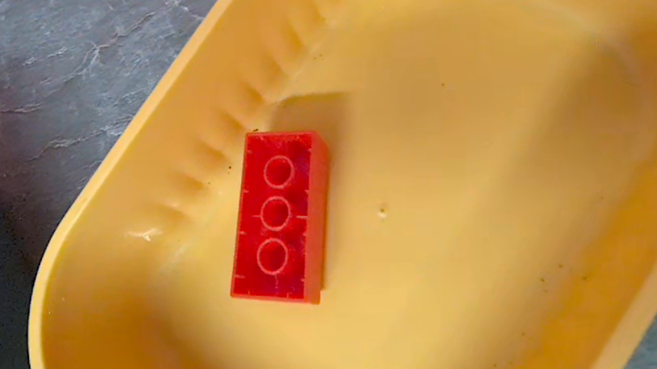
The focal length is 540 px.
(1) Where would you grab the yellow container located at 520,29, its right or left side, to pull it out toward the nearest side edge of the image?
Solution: right
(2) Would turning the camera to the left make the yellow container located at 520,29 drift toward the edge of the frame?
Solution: yes
